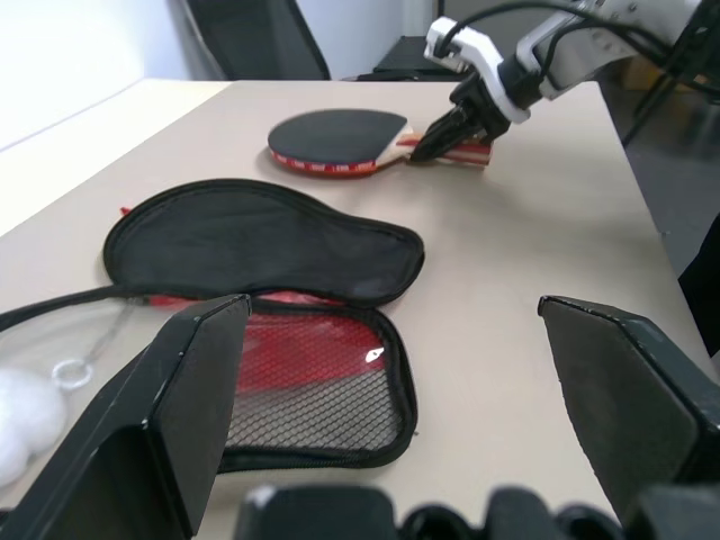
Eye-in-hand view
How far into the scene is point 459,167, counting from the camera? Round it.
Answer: 46 centimetres
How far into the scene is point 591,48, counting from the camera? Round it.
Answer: 34 centimetres
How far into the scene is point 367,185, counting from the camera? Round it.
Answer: 45 centimetres
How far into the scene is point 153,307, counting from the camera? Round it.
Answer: 33 centimetres
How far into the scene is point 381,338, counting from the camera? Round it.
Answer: 29 centimetres
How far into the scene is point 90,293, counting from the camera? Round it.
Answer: 34 centimetres
